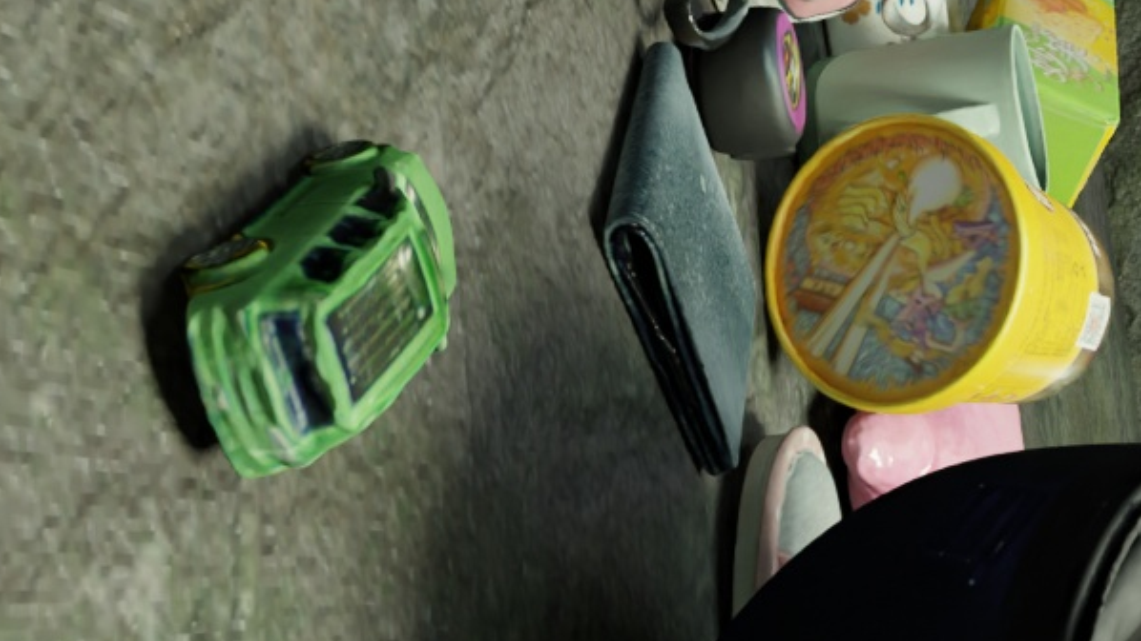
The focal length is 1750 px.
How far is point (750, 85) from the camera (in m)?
0.65
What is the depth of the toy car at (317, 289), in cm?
35.3
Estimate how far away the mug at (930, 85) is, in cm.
80.4
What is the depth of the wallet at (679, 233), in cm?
60.4
